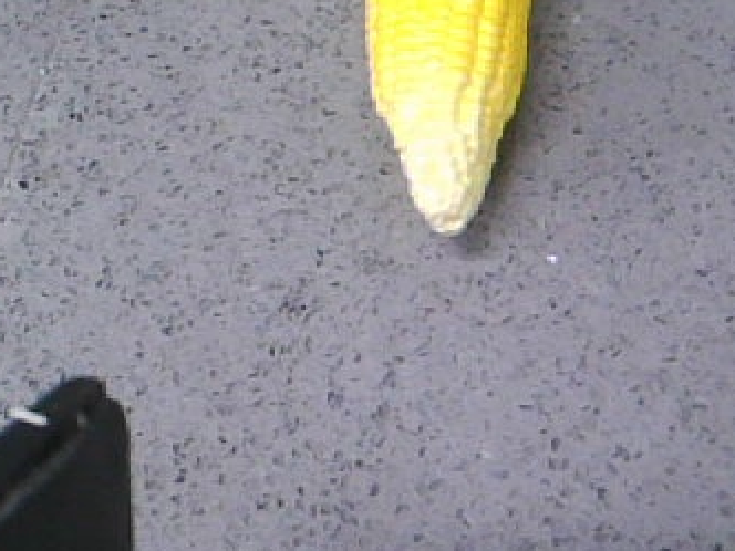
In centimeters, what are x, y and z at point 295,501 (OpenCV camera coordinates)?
(-1.6, 5.1, 25.6)

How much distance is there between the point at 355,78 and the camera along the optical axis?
0.312 meters

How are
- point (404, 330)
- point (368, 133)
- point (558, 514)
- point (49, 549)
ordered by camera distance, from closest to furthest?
1. point (49, 549)
2. point (558, 514)
3. point (404, 330)
4. point (368, 133)

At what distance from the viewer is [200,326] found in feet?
0.910

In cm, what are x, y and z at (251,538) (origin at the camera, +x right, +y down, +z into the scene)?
(-2.5, 5.8, 25.3)

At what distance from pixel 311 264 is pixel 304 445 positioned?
0.048 m

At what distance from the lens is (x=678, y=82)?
30.7 centimetres

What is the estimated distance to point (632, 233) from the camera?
28.5 cm

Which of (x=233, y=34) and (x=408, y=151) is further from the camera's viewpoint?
(x=233, y=34)

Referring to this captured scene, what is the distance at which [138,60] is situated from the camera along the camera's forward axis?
31.8 cm

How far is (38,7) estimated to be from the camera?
12.94 inches

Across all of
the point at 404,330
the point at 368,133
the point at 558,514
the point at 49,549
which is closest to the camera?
the point at 49,549

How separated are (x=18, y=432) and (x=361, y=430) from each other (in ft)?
0.540

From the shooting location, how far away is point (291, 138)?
30.3cm

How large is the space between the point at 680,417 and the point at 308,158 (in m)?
0.118

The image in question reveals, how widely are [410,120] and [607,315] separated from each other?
70mm

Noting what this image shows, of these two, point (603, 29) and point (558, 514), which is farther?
point (603, 29)

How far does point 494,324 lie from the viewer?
0.900 ft

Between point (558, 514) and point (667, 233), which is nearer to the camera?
point (558, 514)

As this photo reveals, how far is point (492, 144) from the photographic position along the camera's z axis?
26.9cm

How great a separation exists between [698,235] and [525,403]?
66 millimetres

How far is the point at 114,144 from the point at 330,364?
0.090m

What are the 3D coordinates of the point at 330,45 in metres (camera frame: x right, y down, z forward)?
(-0.011, -0.068, 0.319)
